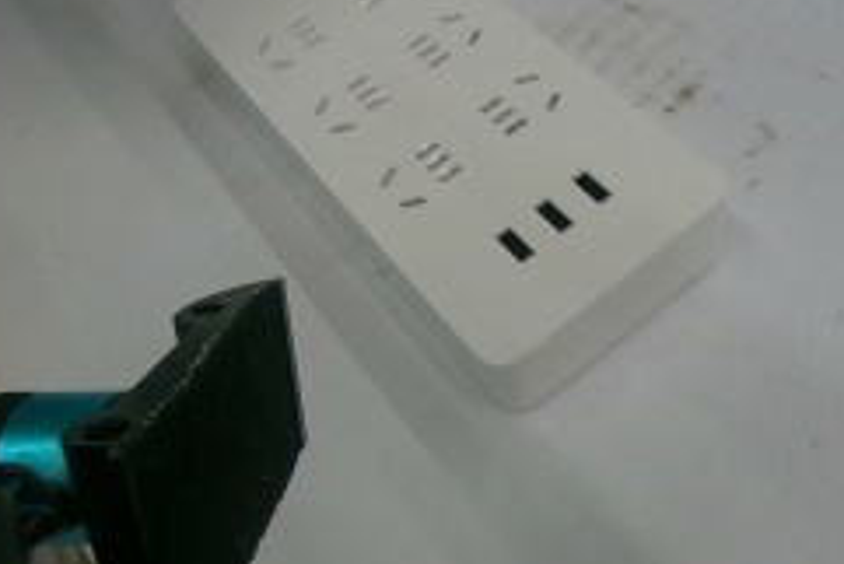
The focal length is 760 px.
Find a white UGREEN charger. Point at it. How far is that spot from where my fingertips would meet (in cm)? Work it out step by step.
Where the fingertips would meet: pixel (584, 408), depth ≈ 11.2 cm
White UGREEN charger: pixel (534, 201), depth ≈ 21.5 cm
Forward = object depth − fingertip depth = 21.5 − 11.2 = 10.3 cm
Right of the fingertips ≈ -0.6 cm
Down from the fingertips ≈ -5.2 cm
Distance = √(forward² + right² + down²) = √(10.3² + (-0.6)² + (-5.2)²) = 11.6 cm
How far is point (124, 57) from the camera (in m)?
0.325
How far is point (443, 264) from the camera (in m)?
0.211
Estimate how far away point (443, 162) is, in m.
0.228
